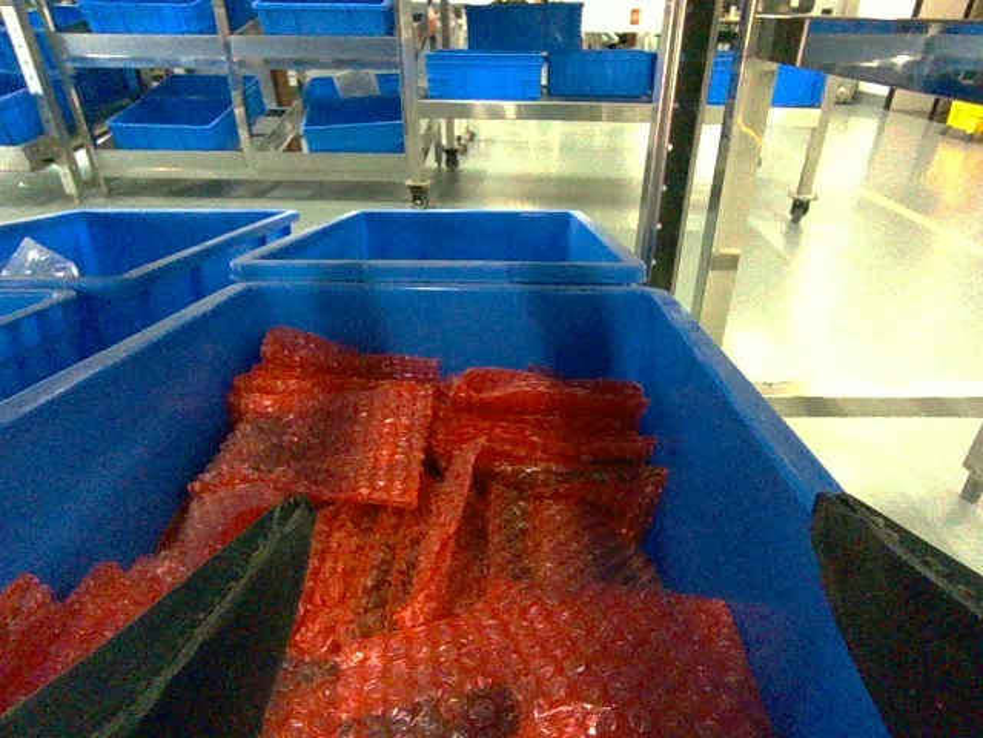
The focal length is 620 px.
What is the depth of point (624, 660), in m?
0.228
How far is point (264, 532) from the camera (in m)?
0.087
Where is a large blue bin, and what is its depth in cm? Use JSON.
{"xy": [530, 246], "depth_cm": 94.9}
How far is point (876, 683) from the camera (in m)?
0.086
